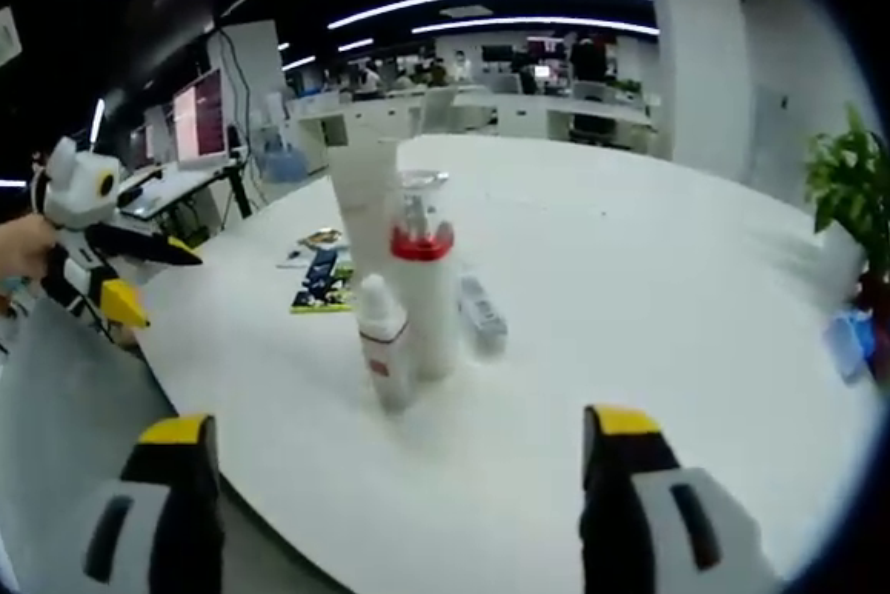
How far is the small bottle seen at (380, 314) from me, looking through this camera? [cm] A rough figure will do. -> approx. 20 cm
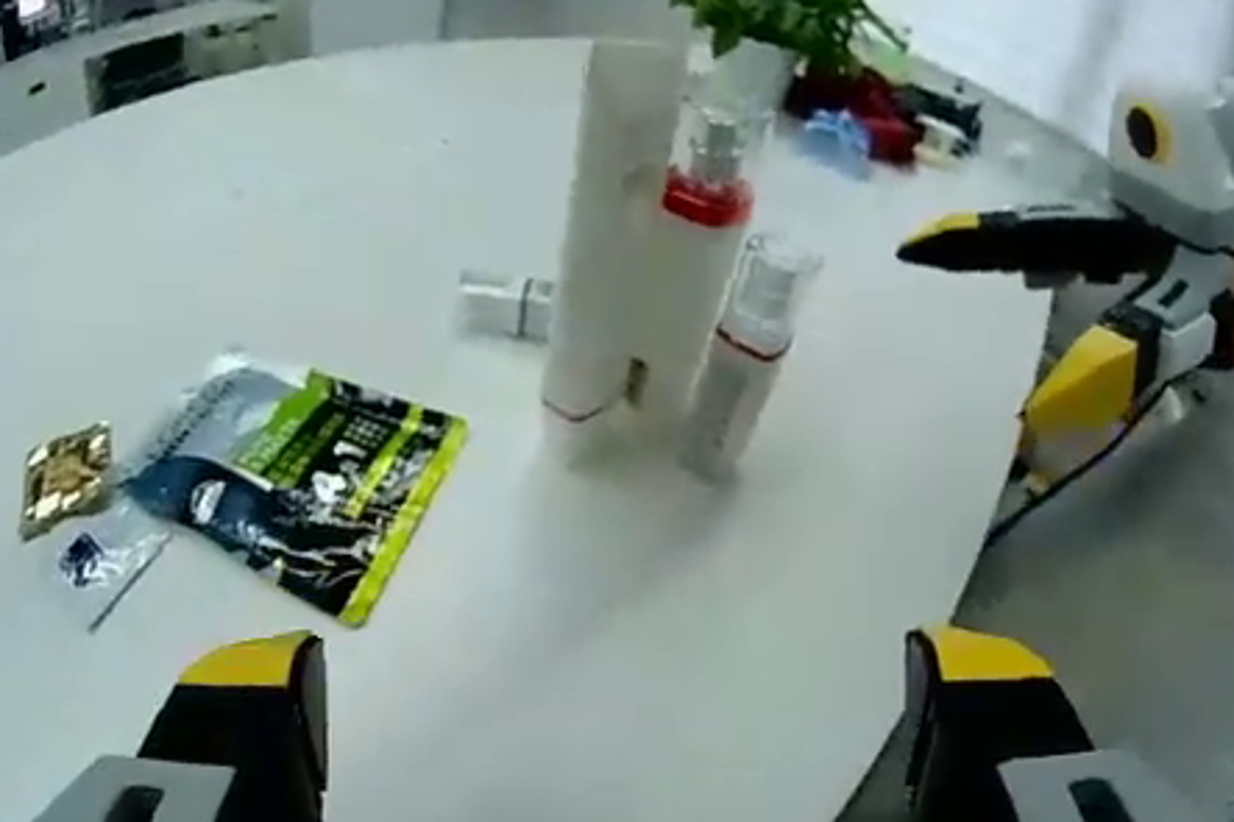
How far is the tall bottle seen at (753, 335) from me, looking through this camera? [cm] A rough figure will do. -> approx. 23 cm
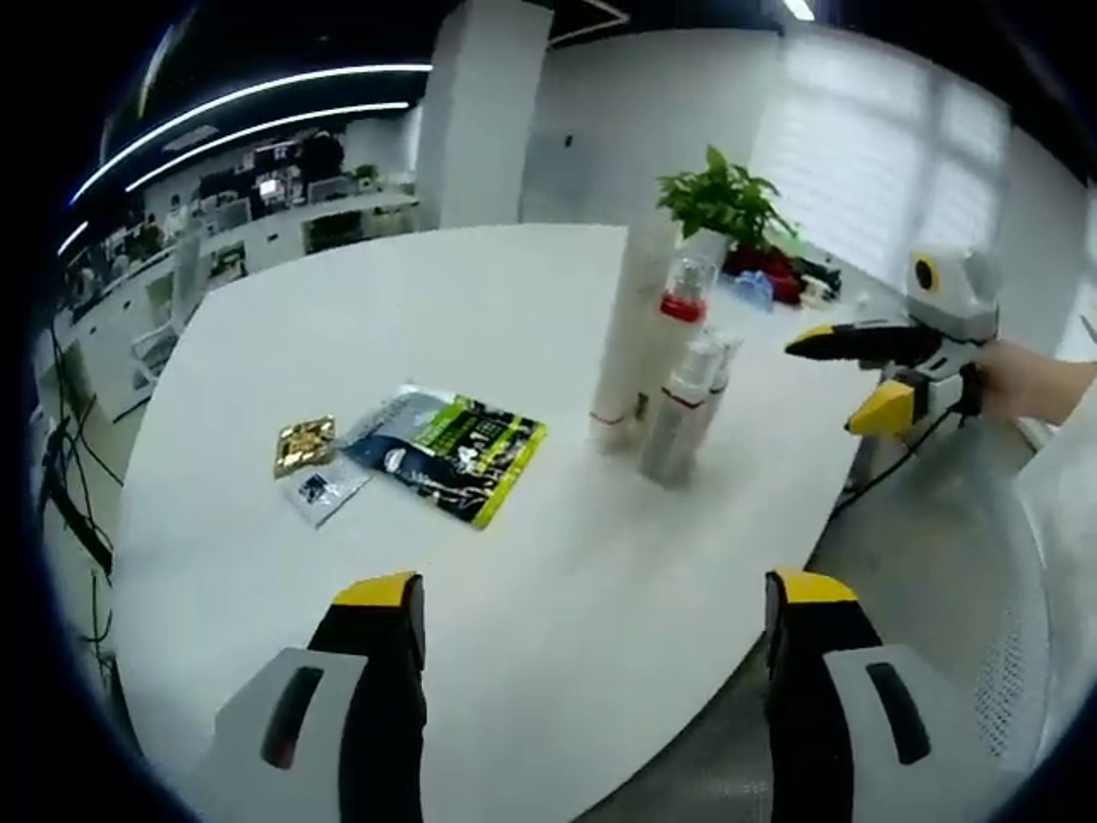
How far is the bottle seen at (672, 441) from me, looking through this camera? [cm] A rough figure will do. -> approx. 26 cm
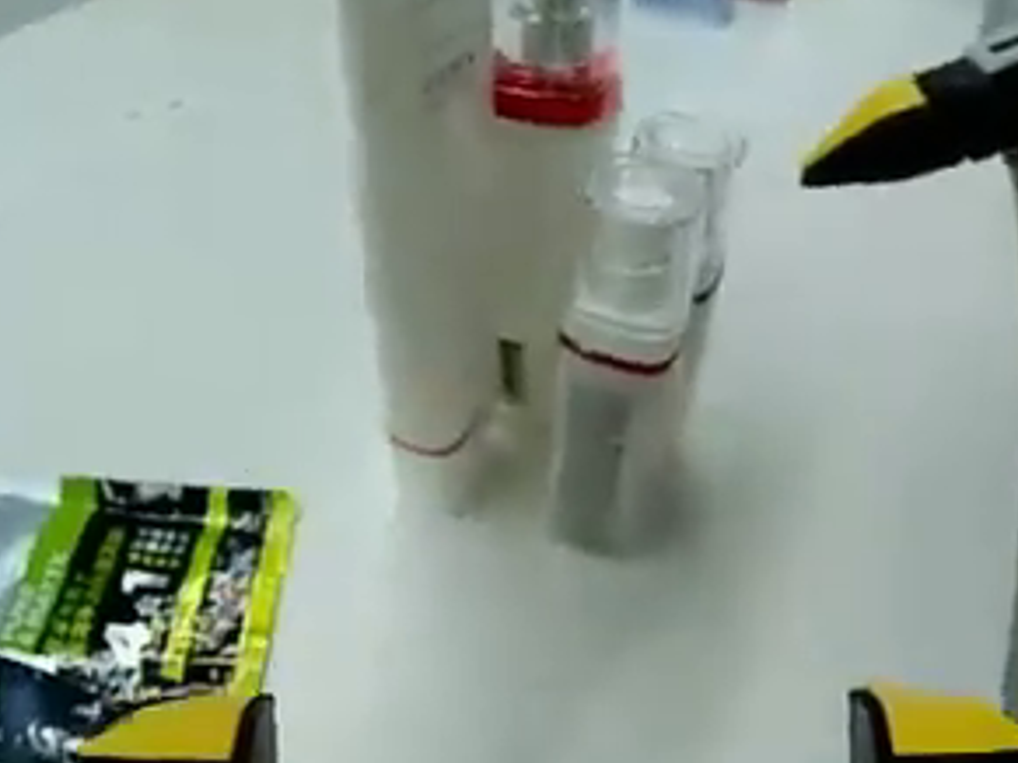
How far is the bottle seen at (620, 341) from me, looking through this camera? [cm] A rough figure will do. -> approx. 17 cm
